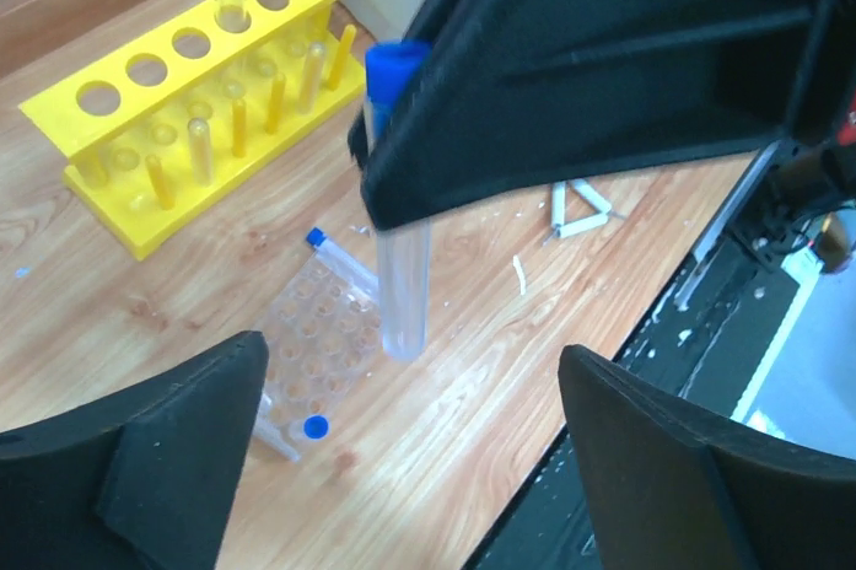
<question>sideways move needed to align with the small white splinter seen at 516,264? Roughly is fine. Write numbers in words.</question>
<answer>three inches to the right</answer>
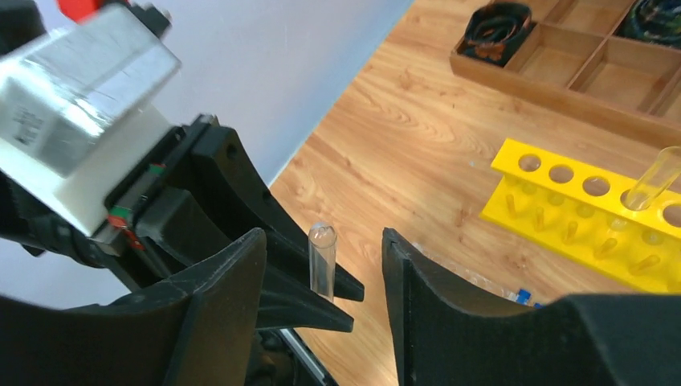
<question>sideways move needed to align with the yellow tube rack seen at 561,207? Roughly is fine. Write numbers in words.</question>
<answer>eleven inches to the right</answer>
